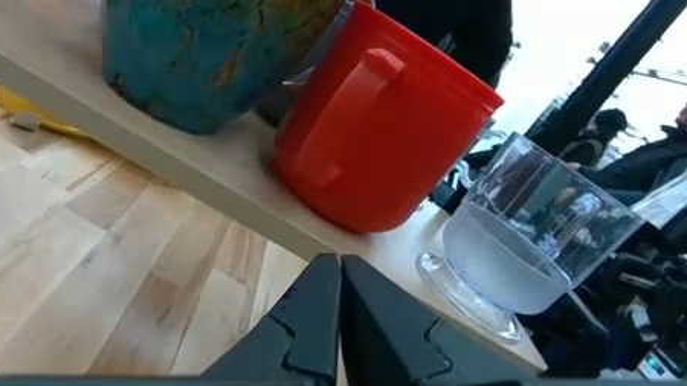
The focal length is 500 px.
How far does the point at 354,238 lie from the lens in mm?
246

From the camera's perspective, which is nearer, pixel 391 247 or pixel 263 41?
pixel 263 41

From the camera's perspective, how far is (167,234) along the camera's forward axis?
16.69 inches

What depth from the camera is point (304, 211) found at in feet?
0.77

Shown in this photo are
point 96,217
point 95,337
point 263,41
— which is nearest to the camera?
point 263,41

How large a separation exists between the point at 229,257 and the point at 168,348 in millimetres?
149

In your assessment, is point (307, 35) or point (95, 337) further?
point (95, 337)

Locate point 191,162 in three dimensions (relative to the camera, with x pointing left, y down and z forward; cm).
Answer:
(6.4, -1.3, 20.3)

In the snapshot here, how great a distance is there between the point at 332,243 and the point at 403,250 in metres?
0.06

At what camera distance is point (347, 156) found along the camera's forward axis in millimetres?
223

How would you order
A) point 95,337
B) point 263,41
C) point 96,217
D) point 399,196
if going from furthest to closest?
point 96,217 → point 95,337 → point 399,196 → point 263,41

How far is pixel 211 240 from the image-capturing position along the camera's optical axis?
46.3 cm

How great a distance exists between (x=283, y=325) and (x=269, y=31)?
15.5 cm

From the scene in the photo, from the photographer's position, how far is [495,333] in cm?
26.3

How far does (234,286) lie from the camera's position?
42.3cm

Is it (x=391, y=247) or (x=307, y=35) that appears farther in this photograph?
(x=391, y=247)

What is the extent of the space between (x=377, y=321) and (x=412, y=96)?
0.500 ft

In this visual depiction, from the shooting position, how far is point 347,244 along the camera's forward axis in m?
0.23

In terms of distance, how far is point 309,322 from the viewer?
0.232 feet

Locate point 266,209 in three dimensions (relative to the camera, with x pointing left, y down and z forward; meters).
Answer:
(0.034, 0.007, 0.214)

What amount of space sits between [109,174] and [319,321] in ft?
1.42

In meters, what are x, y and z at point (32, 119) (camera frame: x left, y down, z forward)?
(0.292, -0.069, 0.439)

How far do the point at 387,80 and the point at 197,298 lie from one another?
0.25 meters
